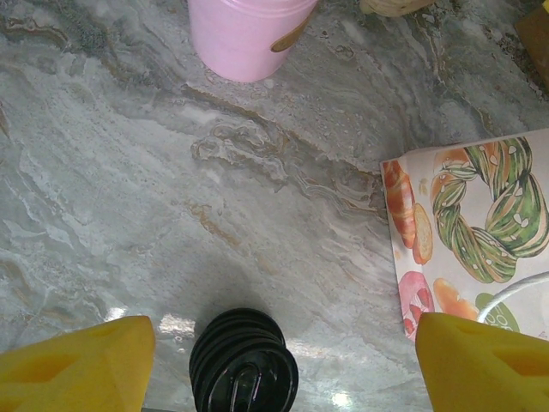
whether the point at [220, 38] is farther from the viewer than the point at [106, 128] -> no
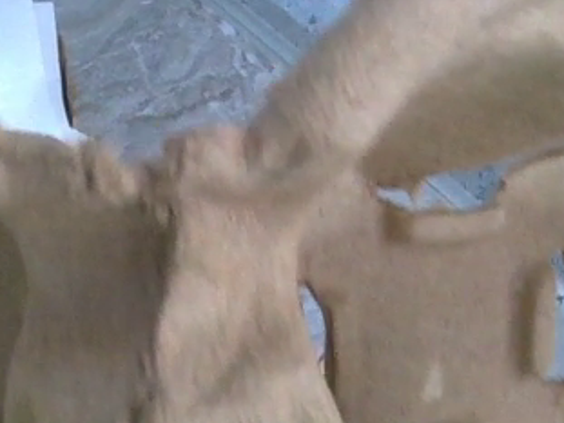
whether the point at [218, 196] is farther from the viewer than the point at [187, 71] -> no
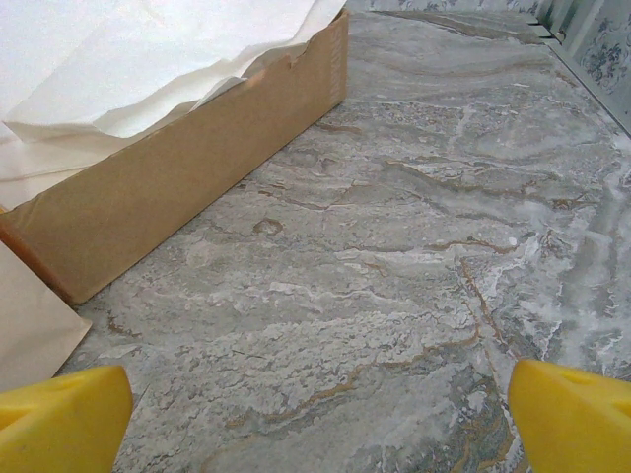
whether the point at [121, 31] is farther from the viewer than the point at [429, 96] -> no
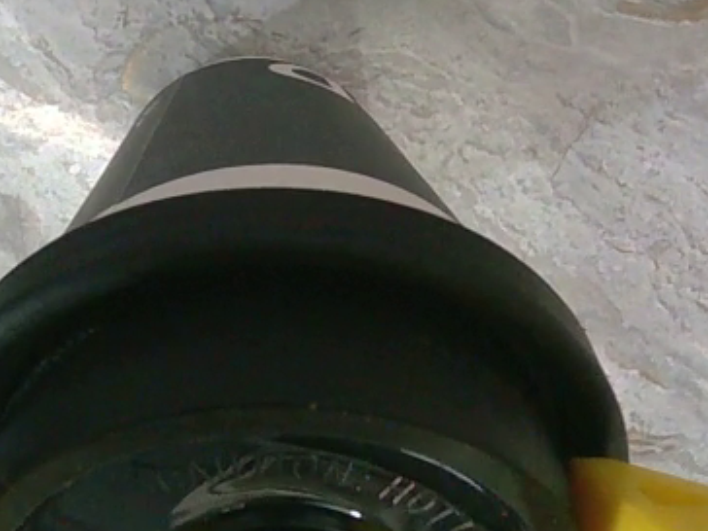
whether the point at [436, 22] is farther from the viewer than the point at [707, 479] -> no
